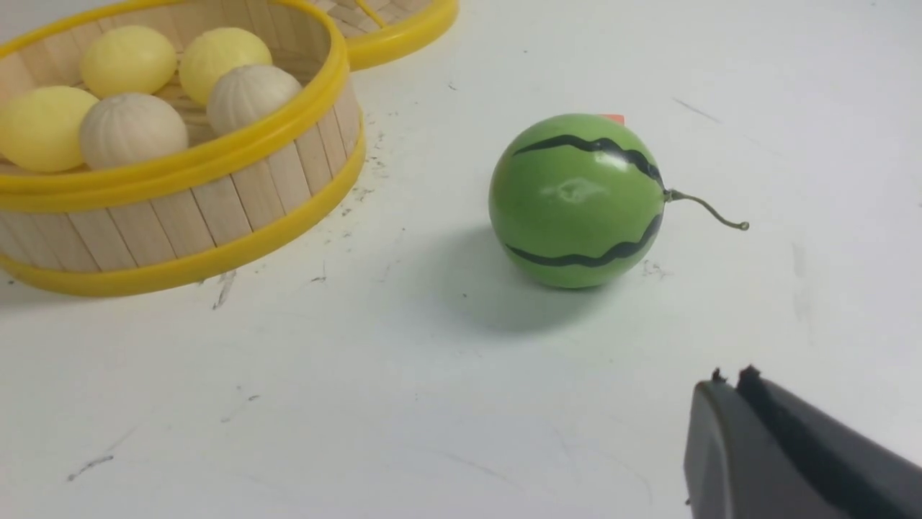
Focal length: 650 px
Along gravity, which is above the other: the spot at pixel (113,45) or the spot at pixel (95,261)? The spot at pixel (113,45).
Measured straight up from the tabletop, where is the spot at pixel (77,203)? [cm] 6cm.
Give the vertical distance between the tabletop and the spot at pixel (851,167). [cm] 0cm.
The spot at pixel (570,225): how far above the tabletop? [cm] 5cm.
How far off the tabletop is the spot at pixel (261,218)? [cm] 2cm.
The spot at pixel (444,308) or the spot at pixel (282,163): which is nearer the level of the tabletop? The spot at pixel (444,308).
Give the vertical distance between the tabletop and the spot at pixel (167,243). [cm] 3cm.
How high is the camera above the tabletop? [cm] 22cm.
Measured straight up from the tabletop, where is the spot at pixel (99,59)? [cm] 6cm.
